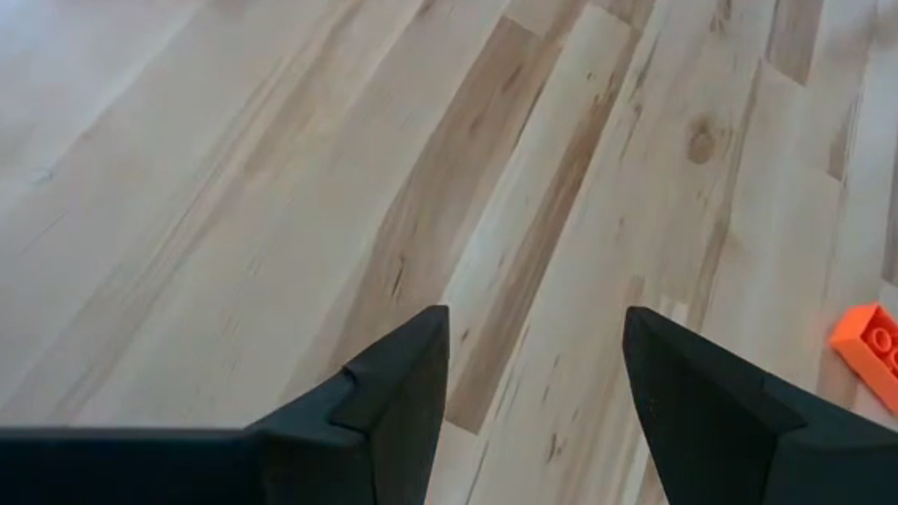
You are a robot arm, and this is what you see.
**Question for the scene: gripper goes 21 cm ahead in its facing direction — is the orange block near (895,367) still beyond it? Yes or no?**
no

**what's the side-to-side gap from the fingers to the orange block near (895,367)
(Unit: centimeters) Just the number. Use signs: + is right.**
+21.7

